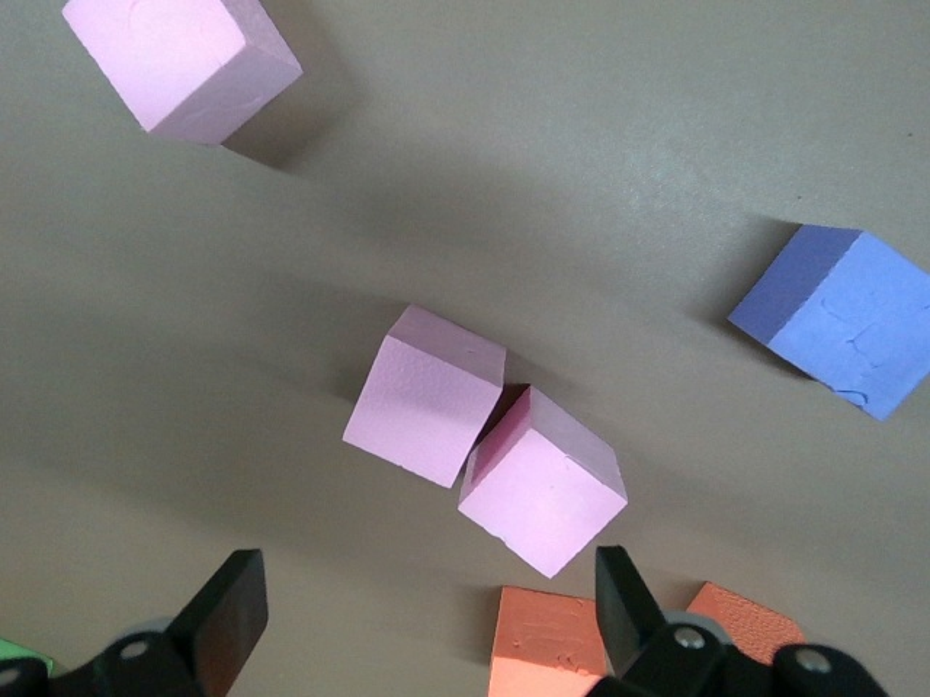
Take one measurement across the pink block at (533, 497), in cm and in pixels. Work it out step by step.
True size ≈ 7.6 cm
Endpoints: (501, 539), (587, 430)
Size in the image = √((587 - 501)² + (539 - 430)²) = 139 px
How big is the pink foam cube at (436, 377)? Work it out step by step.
True size ≈ 8.0 cm
Endpoints: (396, 463), (460, 328)
Size in the image = √((460 - 396)² + (463 - 328)²) = 149 px
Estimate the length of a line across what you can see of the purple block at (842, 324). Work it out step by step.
True size ≈ 5.8 cm
Endpoints: (809, 373), (893, 250)
Size in the image = √((893 - 809)² + (373 - 250)²) = 149 px
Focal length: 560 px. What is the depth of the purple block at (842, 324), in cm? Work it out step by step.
Depth = focal length · true size / size in the image = 560 · 5.8 / 149 = 21.8 cm
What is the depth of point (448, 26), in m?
0.28
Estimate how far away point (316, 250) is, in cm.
31.5
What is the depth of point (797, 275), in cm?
25.4
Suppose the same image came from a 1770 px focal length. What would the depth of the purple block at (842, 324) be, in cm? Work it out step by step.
Depth = focal length · true size / size in the image = 1770 · 5.8 / 149 = 68.9 cm
